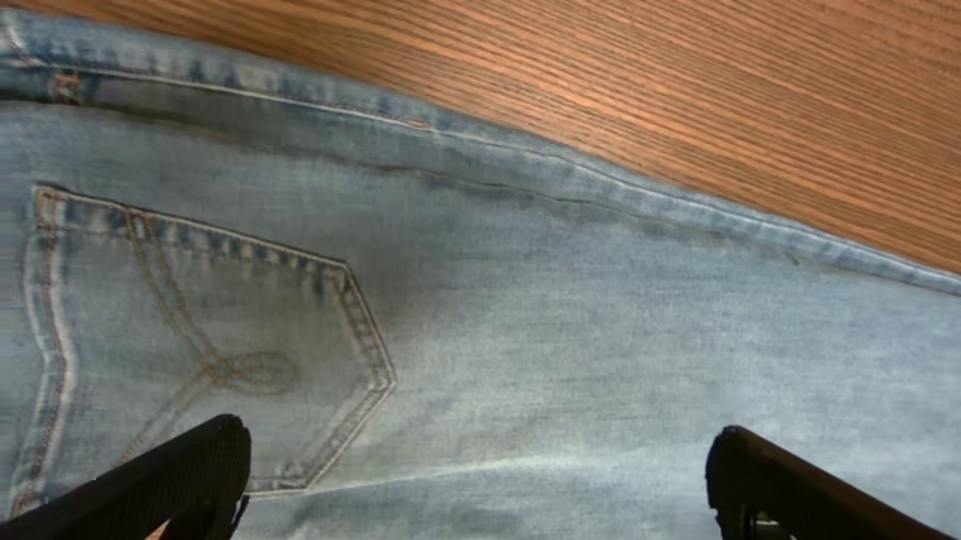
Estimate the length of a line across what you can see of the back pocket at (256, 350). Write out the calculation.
True size ~ 15.6 cm
Endpoints: (39, 344), (385, 354)
Size in the image = sqrt((385 - 39)**2 + (354 - 344)**2) = 346 px
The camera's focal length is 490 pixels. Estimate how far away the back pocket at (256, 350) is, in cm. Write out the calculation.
Distance from the camera = focal length * true size / size in the image = 490 * 15.6 / 346 = 22.1 cm
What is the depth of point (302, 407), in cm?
24.9
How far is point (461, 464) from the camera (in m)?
0.274
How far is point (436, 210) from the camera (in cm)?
23.8
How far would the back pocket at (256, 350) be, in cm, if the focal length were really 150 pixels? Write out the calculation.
Distance from the camera = focal length * true size / size in the image = 150 * 15.6 / 346 = 6.8 cm
